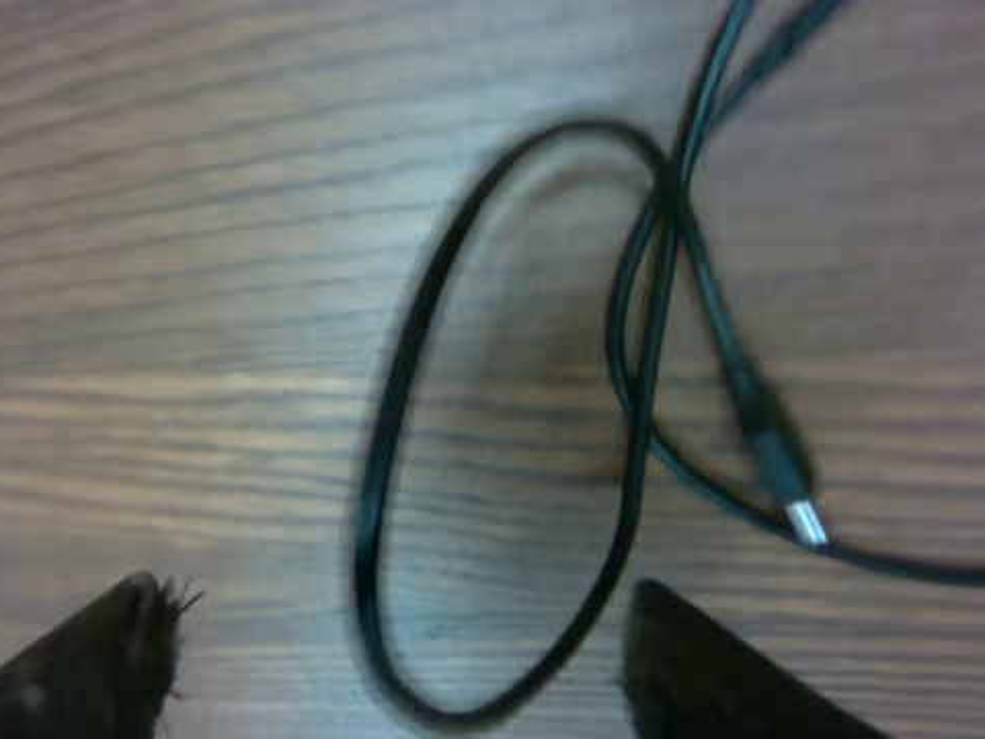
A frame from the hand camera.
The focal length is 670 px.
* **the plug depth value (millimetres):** 172
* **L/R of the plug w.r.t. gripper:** right
